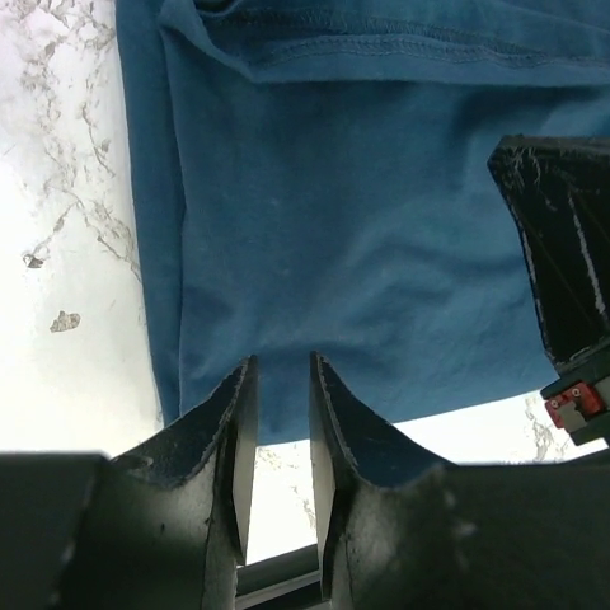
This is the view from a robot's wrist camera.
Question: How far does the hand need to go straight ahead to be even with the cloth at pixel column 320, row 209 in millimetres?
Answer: 68

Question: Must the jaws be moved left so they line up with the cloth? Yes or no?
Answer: no

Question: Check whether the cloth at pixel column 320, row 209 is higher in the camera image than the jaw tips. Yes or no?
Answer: yes

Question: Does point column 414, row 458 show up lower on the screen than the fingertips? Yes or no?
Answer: yes

